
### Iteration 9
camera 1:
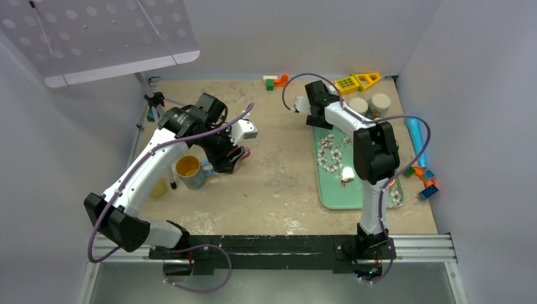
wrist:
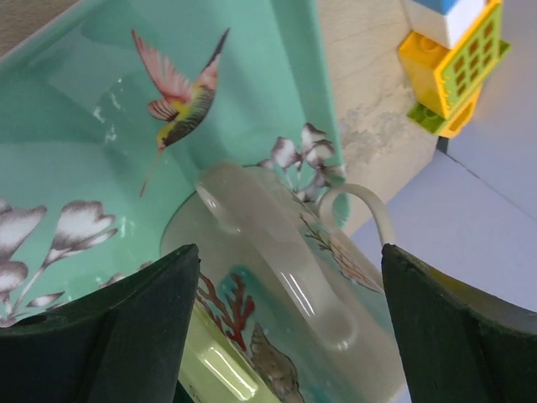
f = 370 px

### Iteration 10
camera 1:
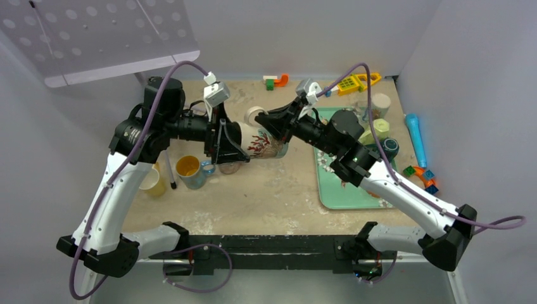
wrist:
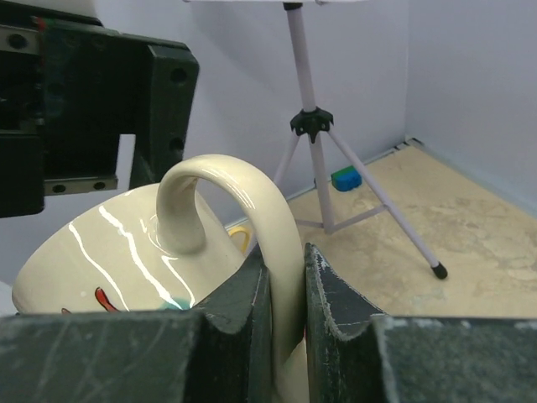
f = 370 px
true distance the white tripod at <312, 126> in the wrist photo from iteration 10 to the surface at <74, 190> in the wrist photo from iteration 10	37.1 centimeters.
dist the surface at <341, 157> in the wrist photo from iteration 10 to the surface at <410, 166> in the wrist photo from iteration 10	16.0 centimeters.
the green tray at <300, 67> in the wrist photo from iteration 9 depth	18.1 centimeters.
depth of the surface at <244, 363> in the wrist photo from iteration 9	23.2 centimeters.
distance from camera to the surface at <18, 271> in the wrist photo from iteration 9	16.3 centimeters.
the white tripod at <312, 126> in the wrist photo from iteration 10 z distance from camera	52.0 centimeters.
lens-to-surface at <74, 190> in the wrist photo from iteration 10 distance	20.5 centimeters.
